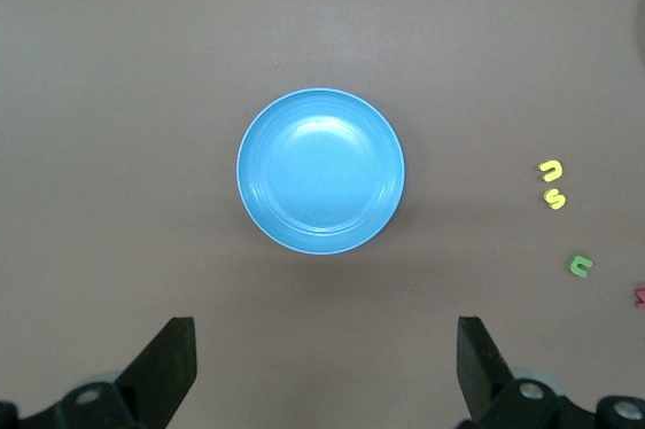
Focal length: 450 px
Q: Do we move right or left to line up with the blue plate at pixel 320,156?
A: left
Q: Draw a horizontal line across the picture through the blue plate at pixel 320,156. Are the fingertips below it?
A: yes
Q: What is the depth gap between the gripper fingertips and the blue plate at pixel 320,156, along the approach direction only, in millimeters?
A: 381 millimeters
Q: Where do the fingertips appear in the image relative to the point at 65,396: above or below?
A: above
